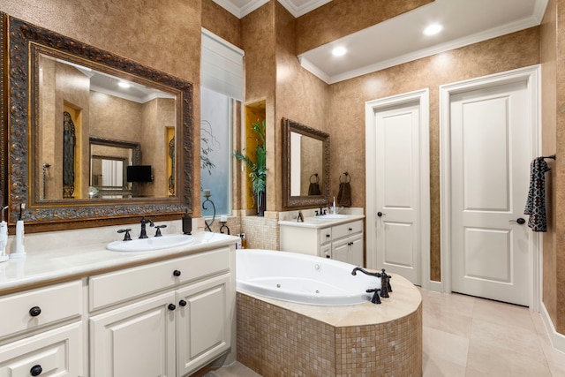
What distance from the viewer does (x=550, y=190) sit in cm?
222

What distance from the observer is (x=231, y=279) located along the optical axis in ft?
6.17

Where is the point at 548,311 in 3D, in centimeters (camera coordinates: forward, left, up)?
(226, -223, -103)

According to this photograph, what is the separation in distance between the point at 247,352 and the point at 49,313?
120cm

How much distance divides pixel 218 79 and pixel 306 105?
3.81 feet

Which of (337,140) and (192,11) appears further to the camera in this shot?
(337,140)

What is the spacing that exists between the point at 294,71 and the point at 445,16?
1.61 m

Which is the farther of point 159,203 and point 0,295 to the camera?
point 159,203

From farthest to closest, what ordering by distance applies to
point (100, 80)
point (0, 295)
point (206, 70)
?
point (206, 70) > point (100, 80) > point (0, 295)

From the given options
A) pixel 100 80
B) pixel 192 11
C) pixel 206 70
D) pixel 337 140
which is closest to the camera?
pixel 100 80

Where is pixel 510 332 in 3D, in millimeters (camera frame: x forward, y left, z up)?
(2264, -1916, -1208)

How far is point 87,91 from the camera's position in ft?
5.69

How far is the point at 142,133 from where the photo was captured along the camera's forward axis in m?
1.99

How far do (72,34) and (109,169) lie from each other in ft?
2.77

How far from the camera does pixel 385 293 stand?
5.76 feet

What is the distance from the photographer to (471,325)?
7.85 feet

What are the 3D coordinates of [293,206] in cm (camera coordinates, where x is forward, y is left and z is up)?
(326, -13, -21)

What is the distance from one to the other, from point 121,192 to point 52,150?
17.8 inches

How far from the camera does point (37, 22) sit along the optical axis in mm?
1526

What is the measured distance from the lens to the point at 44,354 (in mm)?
1097

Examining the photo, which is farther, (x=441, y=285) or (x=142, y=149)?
(x=441, y=285)

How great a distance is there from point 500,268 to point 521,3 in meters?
2.56

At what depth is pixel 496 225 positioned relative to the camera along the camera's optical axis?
2.88 meters
